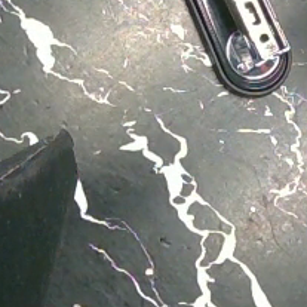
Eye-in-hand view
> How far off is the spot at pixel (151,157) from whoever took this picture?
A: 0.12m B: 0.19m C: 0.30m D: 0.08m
C: 0.30m
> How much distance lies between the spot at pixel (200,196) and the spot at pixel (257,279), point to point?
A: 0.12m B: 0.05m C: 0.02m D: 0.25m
B: 0.05m
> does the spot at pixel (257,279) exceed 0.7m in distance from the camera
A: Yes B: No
B: No
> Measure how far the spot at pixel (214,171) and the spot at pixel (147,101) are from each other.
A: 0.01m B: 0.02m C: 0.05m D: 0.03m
C: 0.05m
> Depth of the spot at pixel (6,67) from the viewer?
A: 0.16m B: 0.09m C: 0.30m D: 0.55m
C: 0.30m
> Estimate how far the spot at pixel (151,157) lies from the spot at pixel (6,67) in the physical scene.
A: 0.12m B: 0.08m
B: 0.08m
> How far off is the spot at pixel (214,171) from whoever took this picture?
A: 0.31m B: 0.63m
A: 0.31m
